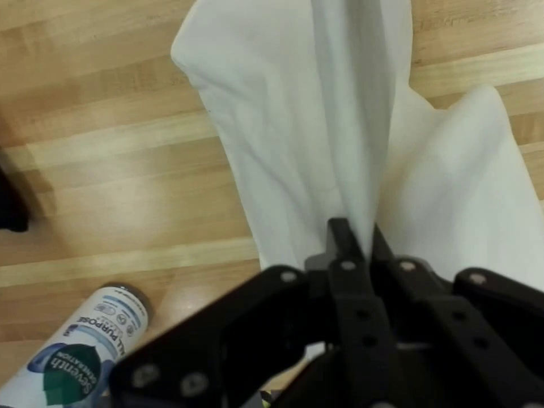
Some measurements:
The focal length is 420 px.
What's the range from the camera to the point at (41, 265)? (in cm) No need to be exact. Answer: 48
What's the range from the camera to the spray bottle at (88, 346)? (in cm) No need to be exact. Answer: 39
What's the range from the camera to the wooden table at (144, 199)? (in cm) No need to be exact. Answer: 43
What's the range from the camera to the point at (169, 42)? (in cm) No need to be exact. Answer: 37
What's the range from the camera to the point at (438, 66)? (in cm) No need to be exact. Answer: 34
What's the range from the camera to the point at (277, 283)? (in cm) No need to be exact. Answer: 11
